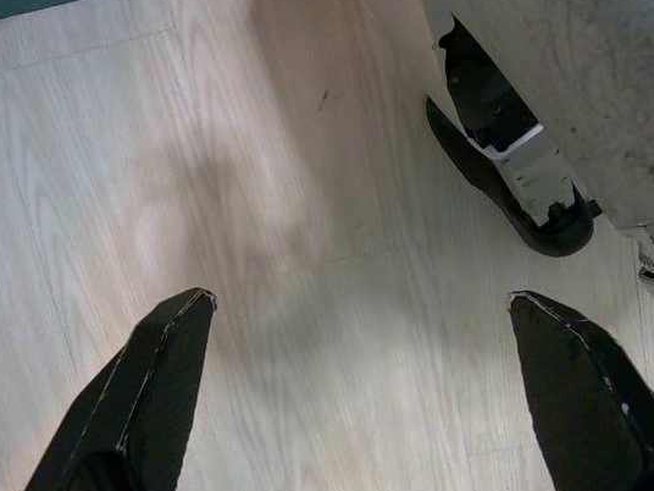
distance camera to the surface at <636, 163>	4 inches.
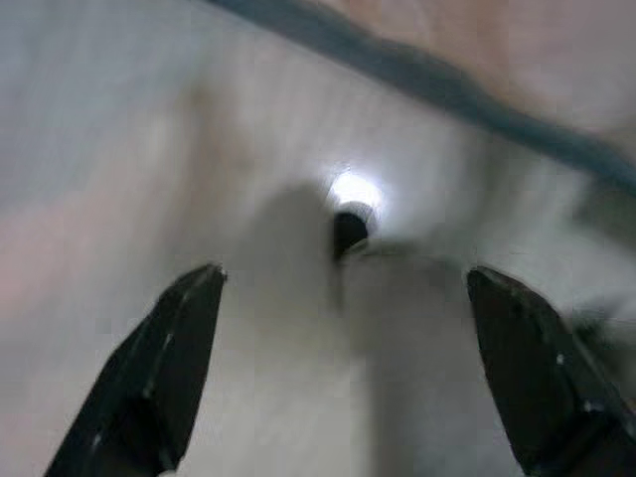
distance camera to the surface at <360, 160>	24 inches.
